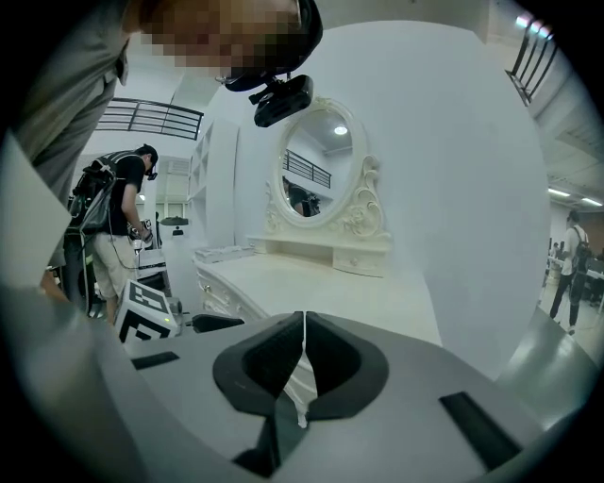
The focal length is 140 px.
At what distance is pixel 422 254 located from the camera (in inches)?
16.26

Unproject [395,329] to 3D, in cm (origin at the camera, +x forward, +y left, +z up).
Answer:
(18.5, -14.7, -14.1)

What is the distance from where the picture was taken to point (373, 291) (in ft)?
1.056

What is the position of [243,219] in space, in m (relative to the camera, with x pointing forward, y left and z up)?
(1.084, 0.485, 0.182)

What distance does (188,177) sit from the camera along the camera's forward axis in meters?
1.504

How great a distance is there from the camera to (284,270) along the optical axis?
484mm

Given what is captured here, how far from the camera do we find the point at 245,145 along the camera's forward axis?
1017mm

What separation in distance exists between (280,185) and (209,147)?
32.80 inches

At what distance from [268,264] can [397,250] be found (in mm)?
491

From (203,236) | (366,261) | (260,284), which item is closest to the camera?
(260,284)

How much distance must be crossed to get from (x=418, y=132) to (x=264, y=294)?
2.418 ft

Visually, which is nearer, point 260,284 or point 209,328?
point 209,328

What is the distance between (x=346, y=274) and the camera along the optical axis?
44.4 centimetres

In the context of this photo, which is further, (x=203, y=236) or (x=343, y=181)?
(x=203, y=236)

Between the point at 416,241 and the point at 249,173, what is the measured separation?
3.696 ft

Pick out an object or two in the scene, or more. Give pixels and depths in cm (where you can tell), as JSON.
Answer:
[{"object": "backpack", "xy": [95, 209]}, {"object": "tabletop", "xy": [310, 282], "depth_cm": 38.3}]

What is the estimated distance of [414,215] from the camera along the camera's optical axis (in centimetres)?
42.2

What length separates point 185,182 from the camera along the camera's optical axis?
3144 mm
